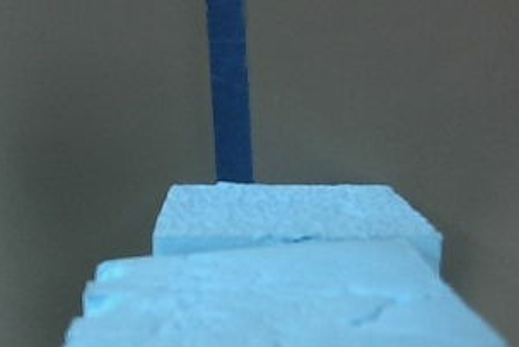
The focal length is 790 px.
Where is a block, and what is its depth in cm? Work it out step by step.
Position in the image: (224, 216)
Endpoints: (160, 213), (433, 228)
Size in pixels = sqrt((433 - 160)^2 + (228 - 213)^2) = 273 px
Actual size ≈ 6.1 cm
Depth = focal length * actual size / size in pixels = 790 * 6.1 / 273 = 17.7 cm
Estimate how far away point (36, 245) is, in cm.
22.1
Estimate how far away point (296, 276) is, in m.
0.137
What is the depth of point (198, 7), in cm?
20.7
